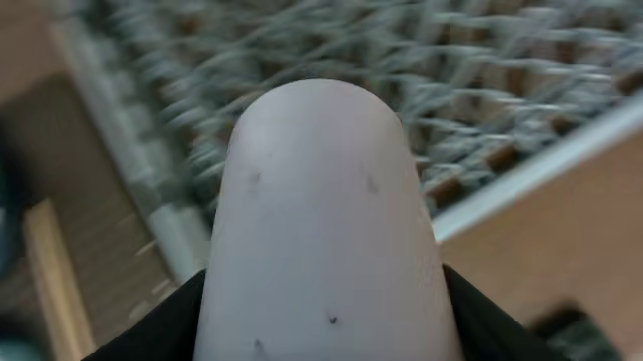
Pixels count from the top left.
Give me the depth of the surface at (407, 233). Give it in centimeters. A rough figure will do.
8 cm
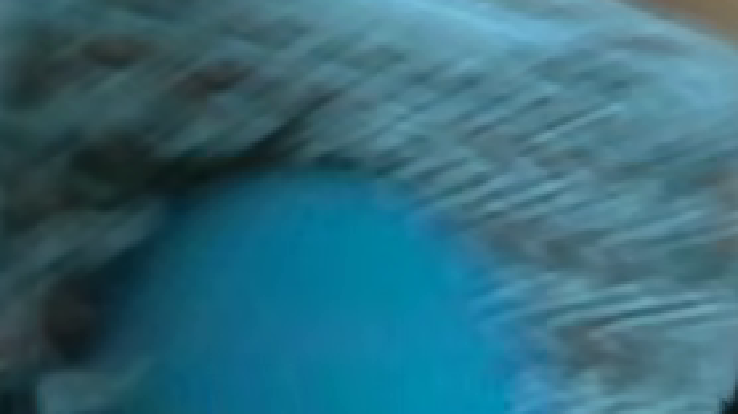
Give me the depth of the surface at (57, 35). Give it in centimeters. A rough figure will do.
38 cm
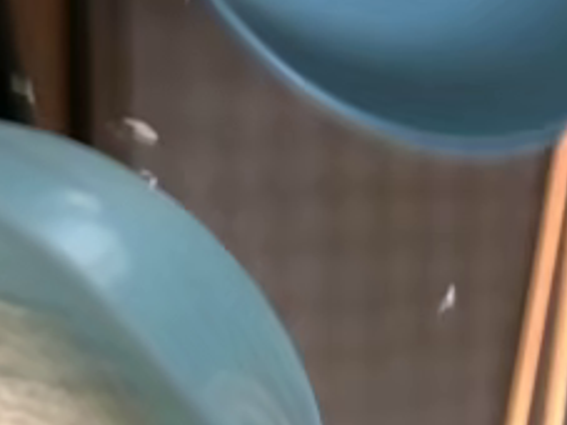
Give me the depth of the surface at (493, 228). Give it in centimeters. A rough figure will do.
29 cm
